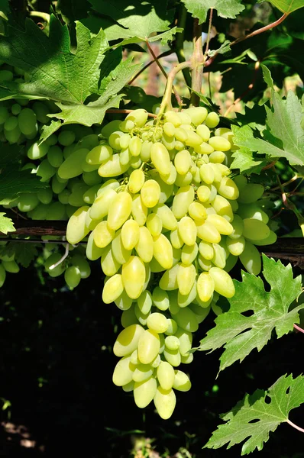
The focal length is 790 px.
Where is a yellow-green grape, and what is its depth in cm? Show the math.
Location: (134, 276)
Edge pixels: (134, 256), (134, 298)
Size in pixels = 298 − 256 = 42 px
Real size ≈ 3.4 cm
Distance from the camera = focal length × real size / size in pixels = 790 × 3.4 / 42 = 64.0 cm
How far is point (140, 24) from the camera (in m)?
0.724
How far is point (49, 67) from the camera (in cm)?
66.4
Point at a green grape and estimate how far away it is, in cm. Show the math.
Location: (250, 259)
Edge pixels: (246, 240), (255, 274)
Size in pixels = √((255 − 246)² + (274 − 240)²) = 35 px
Real size ≈ 3.0 cm
Distance from the camera = focal length × real size / size in pixels = 790 × 3.0 / 35 = 67.7 cm
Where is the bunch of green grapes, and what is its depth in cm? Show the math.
Location: (166, 238)
Edge pixels: (161, 417), (170, 112)
Size in pixels = √((170 − 161)² + (417 − 112)²) = 305 px
Real size ≈ 25.0 cm
Distance from the camera = focal length × real size / size in pixels = 790 × 25.0 / 305 = 64.8 cm
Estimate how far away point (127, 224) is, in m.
0.624
